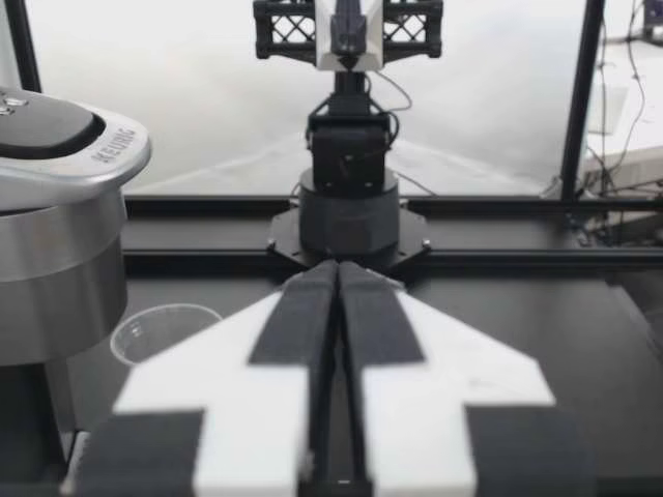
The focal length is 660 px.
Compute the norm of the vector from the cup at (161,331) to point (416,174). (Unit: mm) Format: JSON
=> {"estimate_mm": 558}
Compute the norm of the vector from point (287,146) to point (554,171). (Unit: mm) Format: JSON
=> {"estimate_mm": 417}
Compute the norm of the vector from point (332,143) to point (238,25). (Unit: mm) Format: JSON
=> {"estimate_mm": 398}
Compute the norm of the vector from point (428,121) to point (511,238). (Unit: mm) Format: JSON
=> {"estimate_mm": 246}
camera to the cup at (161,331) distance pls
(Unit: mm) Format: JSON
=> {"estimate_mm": 586}
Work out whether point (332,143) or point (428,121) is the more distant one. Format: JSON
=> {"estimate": "point (428,121)"}
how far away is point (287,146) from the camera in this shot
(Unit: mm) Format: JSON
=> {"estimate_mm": 1004}
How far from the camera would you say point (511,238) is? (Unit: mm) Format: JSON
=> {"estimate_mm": 863}
